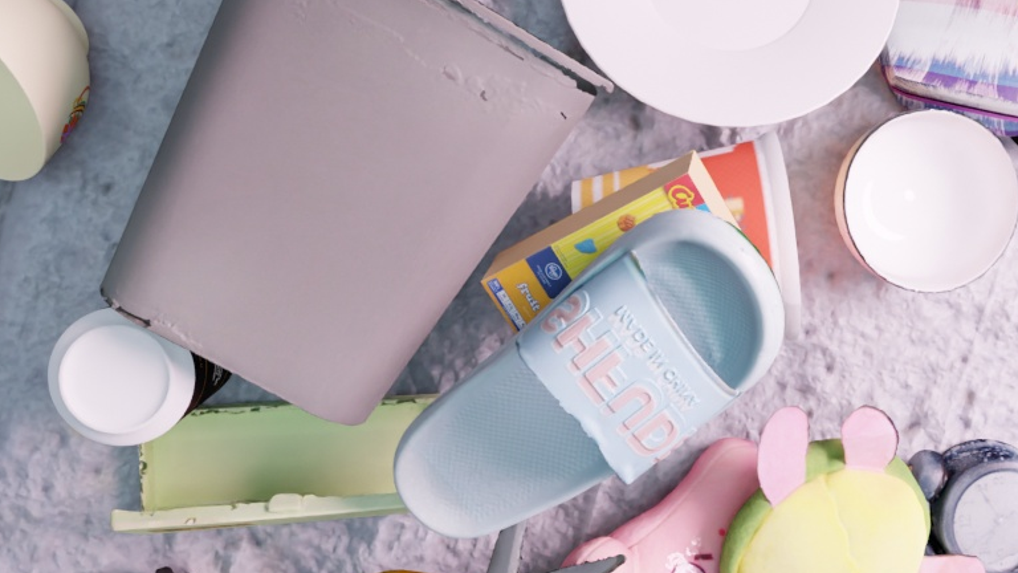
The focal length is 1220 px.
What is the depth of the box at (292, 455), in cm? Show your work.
Edge pixels: (110, 516), (399, 497)
Physical size ≈ 17.2 cm
Size in the image = √((399 - 110)² + (516 - 497)²) = 290 px
Depth = focal length · physical size / size in the image = 1220 · 17.2 / 290 = 72.4 cm
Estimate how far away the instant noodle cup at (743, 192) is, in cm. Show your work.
Edge pixels: (571, 207), (793, 207)
Physical size ≈ 13.2 cm
Size in the image = 793 - 571 = 222 px
Depth = focal length · physical size / size in the image = 1220 · 13.2 / 222 = 72.5 cm
